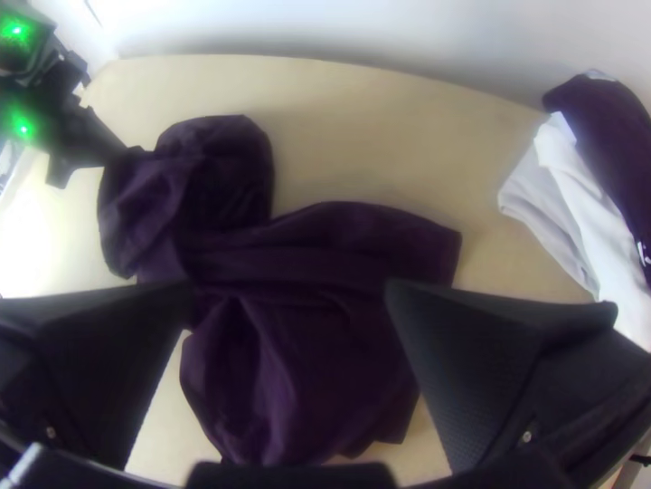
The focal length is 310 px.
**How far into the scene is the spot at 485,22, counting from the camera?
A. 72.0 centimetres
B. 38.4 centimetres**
B.

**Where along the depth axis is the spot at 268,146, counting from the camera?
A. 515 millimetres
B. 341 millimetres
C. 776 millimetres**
B.

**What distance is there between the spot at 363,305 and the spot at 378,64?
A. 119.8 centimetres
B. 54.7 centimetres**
B.

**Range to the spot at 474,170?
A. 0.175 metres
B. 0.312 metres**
B.

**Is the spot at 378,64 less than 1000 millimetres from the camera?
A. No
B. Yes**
B.

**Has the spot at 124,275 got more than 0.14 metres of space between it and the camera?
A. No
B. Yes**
B.

